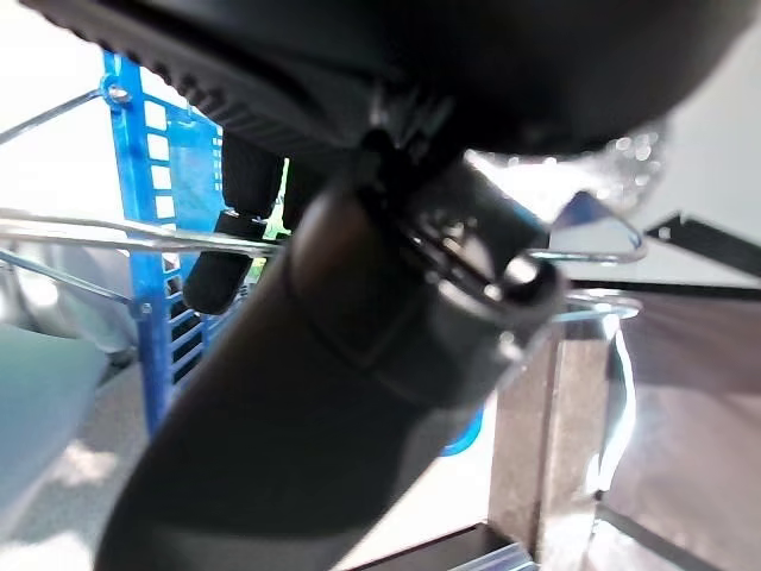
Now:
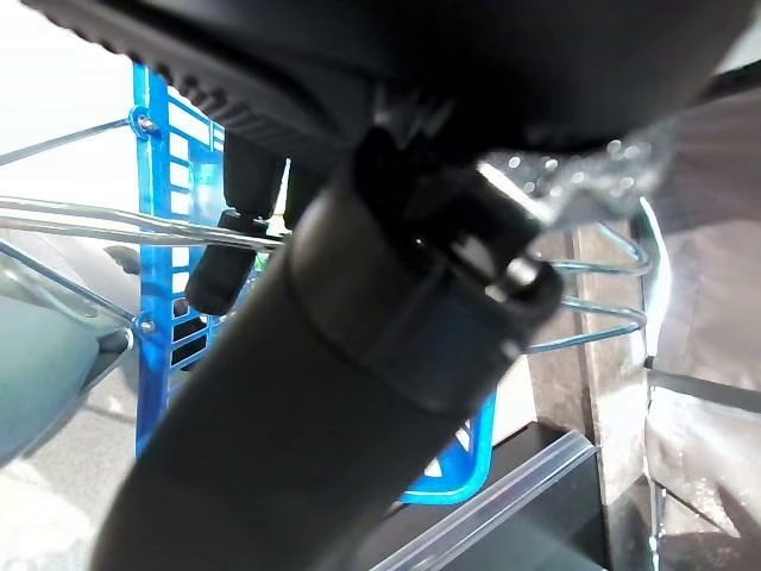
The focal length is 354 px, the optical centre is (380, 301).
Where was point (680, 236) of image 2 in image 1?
[648, 388]
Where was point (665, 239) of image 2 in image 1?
[634, 385]
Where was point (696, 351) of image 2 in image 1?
[642, 497]
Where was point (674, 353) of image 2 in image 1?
[623, 494]
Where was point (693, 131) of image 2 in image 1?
[674, 308]
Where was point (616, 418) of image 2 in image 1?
[559, 541]
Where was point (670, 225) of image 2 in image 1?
[640, 377]
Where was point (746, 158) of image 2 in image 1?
[713, 343]
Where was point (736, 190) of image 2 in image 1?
[701, 366]
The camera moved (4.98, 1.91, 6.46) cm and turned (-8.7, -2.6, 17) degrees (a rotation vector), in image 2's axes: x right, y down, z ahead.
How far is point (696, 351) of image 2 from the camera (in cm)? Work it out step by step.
In image 1: (642, 497)
Lens distortion: small
With the camera's turn undone = (642, 497) rotated by (8.7, 2.6, -17) degrees = (691, 355)
Shift in x = 691 - 696 = -5 px, too small to triangulate
Estimated depth ≈ 63.4 cm
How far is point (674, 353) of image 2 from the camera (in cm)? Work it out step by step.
In image 1: (623, 494)
Lens distortion: small
With the camera's turn undone = (623, 494) rotated by (8.7, 2.6, -17) degrees = (671, 357)
Shift in y = 357 - 353 = 4 px, too small to triangulate
Estimated depth ≈ 66.1 cm
